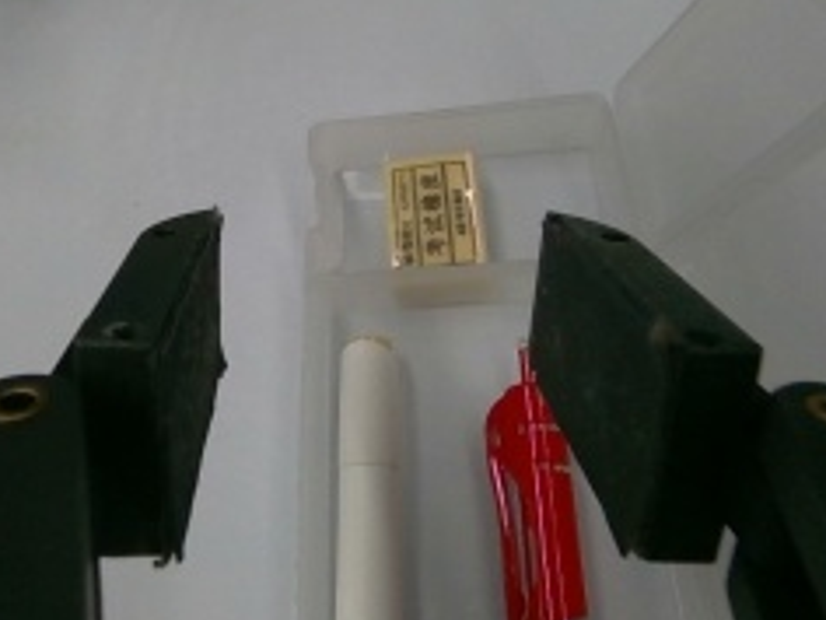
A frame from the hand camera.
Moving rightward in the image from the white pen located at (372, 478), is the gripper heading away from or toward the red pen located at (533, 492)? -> toward
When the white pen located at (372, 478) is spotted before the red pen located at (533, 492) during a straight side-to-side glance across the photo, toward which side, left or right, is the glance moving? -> right
